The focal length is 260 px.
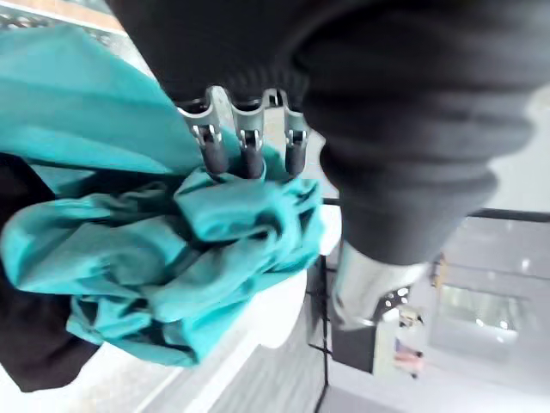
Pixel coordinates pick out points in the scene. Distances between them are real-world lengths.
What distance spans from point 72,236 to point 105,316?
0.047 metres

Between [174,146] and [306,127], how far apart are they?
0.078 meters

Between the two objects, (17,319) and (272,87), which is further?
(17,319)

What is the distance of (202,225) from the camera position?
12.0 cm

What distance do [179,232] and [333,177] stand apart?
0.085m

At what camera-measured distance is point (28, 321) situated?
0.541ft

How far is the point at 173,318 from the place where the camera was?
0.116 metres

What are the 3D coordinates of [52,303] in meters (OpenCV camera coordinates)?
(-0.154, 0.060, 0.174)

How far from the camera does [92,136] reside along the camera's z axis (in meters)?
0.152

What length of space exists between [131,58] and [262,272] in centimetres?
26.2

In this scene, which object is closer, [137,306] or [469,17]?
[469,17]

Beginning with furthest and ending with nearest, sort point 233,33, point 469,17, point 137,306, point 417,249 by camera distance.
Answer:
point 137,306, point 417,249, point 233,33, point 469,17

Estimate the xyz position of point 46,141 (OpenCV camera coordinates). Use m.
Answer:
(-0.132, -0.041, 0.146)

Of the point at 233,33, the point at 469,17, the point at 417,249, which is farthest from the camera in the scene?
the point at 417,249

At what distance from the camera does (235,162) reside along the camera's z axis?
140 mm

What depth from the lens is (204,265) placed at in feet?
0.414

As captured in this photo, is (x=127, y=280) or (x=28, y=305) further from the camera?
(x=28, y=305)

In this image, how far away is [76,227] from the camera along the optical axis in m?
0.133

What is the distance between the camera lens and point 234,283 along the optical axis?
0.124 m

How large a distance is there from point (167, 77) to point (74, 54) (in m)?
0.123

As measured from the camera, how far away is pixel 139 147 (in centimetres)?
14.9

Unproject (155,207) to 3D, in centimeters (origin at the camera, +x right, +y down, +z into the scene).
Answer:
(-7.1, -0.4, 14.6)
